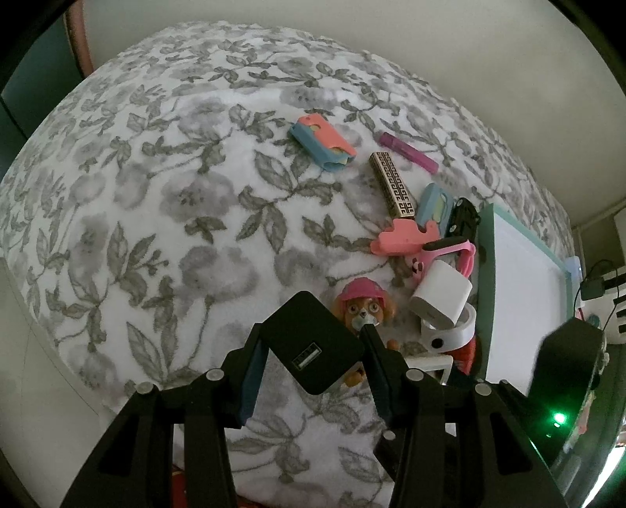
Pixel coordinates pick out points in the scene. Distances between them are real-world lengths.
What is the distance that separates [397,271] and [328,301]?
0.231 ft

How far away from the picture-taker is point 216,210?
7.60 inches

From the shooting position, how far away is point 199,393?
0.066 metres

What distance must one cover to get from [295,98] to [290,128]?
68 millimetres

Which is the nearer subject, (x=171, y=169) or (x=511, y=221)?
(x=171, y=169)

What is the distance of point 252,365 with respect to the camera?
0.293ft

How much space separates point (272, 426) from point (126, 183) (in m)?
0.265

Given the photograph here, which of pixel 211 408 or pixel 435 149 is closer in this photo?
pixel 211 408

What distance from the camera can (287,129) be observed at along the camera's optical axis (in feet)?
0.759

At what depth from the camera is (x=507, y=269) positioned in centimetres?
23.9

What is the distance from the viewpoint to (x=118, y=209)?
17.5 cm

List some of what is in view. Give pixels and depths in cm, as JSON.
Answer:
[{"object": "floral blanket", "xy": [157, 203], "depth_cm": 18.4}, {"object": "black USB charger", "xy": [313, 344], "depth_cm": 10.2}]

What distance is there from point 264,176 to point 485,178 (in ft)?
1.045

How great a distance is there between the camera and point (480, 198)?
10.39 inches

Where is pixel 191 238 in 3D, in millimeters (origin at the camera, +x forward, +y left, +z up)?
(183, 101, 25)

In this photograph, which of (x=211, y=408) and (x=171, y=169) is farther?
(x=171, y=169)

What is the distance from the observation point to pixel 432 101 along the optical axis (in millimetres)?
315

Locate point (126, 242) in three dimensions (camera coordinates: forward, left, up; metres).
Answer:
(0.170, 0.168, 0.024)
